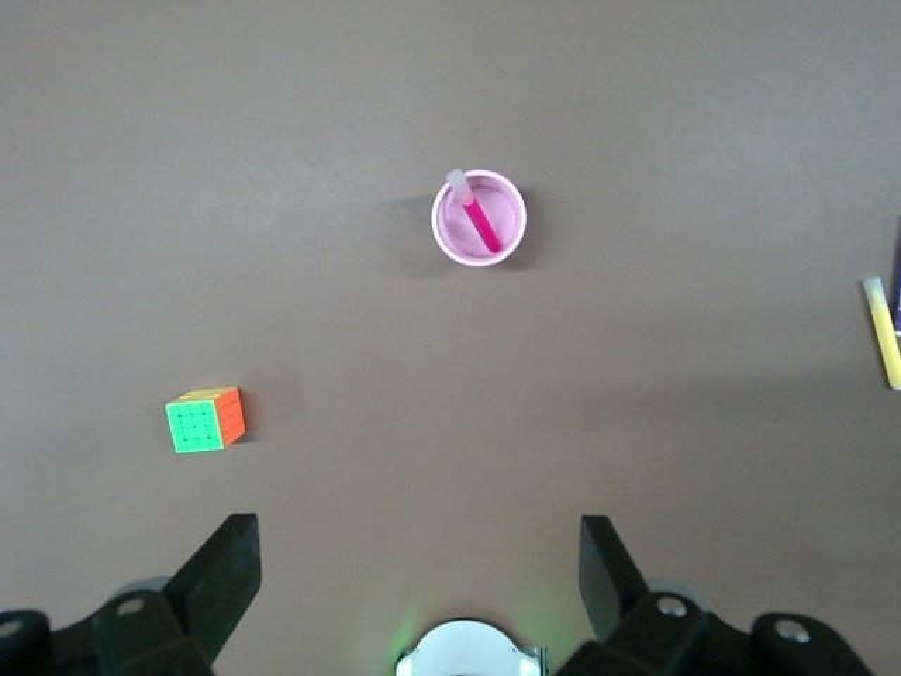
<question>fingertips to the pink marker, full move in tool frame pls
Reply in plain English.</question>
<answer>Shift 1.6 cm right, 17.6 cm up and 36.7 cm forward.</answer>
